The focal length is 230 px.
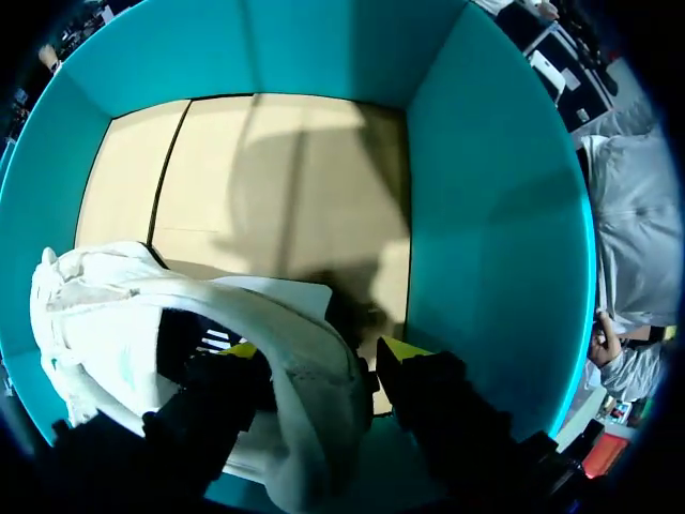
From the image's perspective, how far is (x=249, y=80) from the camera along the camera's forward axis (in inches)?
5.75

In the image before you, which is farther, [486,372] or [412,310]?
[412,310]

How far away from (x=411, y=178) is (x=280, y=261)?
0.403 feet

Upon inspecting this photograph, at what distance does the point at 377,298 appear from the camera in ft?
0.53

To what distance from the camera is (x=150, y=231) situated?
0.468ft

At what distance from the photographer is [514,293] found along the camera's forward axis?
0.222 feet

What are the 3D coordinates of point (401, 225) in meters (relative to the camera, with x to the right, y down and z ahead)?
(0.052, -0.024, 0.170)

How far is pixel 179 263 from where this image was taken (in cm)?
14.5

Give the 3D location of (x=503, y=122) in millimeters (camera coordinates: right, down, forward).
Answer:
(77, -61, 68)

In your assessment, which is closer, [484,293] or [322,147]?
[484,293]

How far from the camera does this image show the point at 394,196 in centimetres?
17.2

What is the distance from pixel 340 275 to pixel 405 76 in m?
0.17

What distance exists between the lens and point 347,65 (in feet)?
0.44

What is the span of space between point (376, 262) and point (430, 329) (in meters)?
0.06

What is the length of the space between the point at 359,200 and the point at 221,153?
4.76 inches

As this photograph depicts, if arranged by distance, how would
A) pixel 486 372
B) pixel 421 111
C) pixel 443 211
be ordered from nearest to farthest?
pixel 486 372
pixel 443 211
pixel 421 111

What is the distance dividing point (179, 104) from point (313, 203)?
0.19m

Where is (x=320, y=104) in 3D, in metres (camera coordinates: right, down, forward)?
(-0.014, -0.138, 0.172)

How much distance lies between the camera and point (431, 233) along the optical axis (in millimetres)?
139

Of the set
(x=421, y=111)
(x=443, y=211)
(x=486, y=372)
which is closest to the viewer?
(x=486, y=372)

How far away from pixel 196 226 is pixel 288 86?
5.70 inches

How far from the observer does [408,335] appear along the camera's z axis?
156 millimetres

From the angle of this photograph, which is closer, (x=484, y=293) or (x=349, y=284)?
(x=484, y=293)
